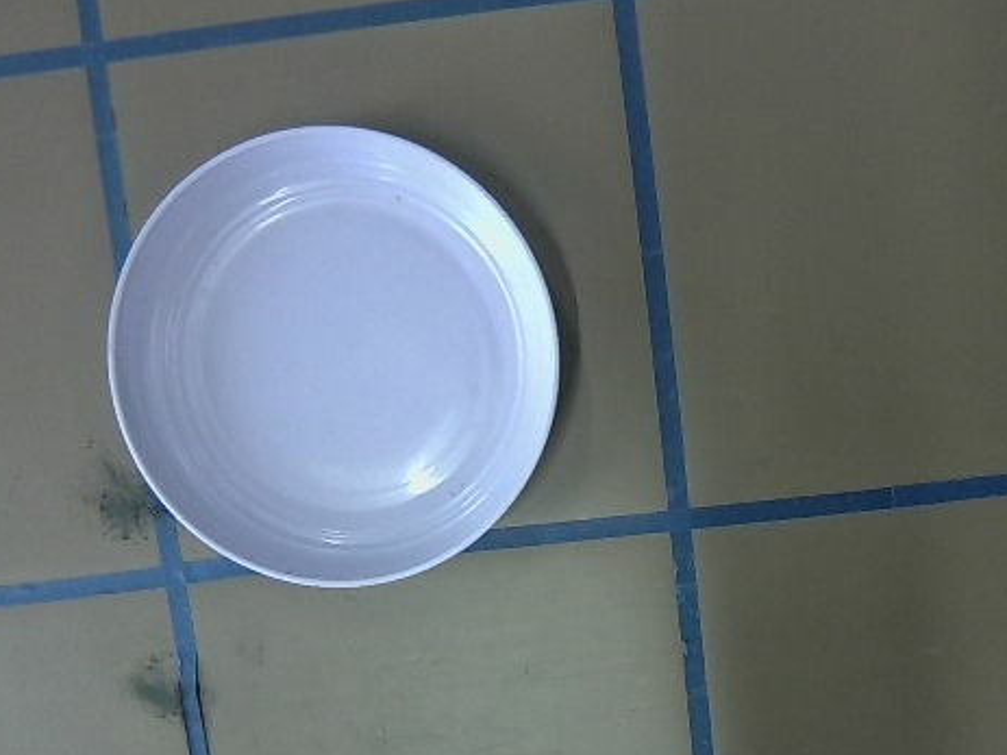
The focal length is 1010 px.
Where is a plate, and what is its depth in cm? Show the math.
Location: (333, 338)
Edge pixels: (333, 127), (333, 584)
Size in pixels = 584 - 127 = 457 px
Real size ≈ 20.0 cm
Depth = focal length × real size / size in pixels = 1010 × 20.0 / 457 = 44.2 cm
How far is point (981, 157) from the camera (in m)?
0.448
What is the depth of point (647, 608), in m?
0.472
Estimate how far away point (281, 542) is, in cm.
46.0
